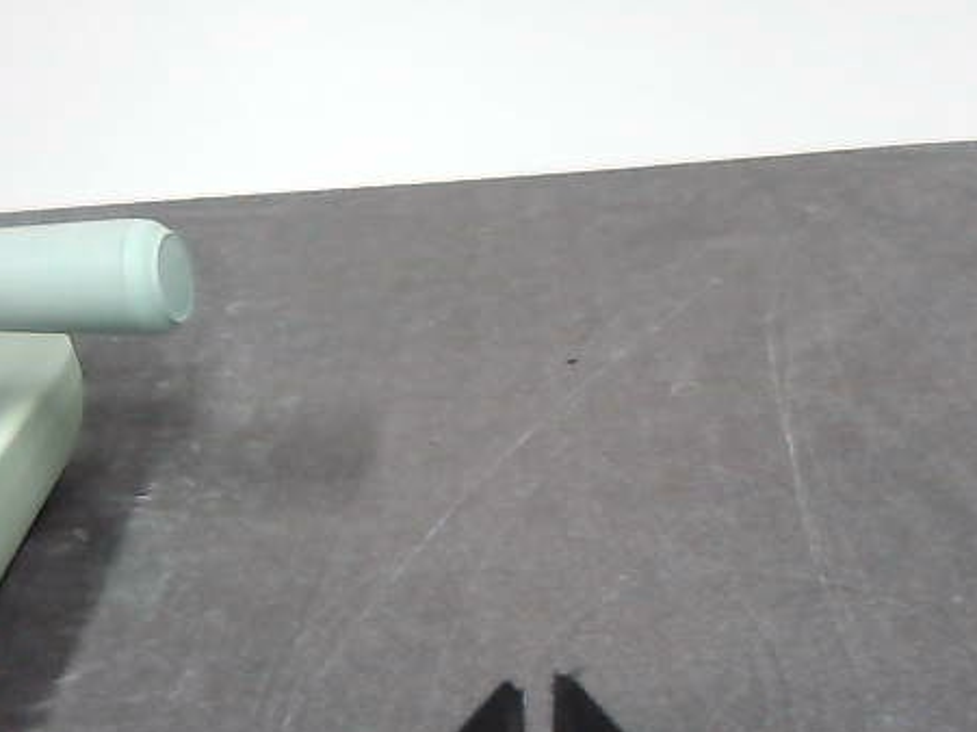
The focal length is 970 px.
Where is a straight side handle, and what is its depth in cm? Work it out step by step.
Position in the image: (29, 273)
Edge pixels: (24, 226), (24, 330)
Span in pixels = 330 - 226 = 104 px
Physical span ≈ 2.8 cm
Depth = focal length · physical span / span in pixels = 970 · 2.8 / 104 = 26.1 cm
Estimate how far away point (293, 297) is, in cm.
52.4
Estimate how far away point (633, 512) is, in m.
0.35
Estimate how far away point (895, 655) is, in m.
0.29
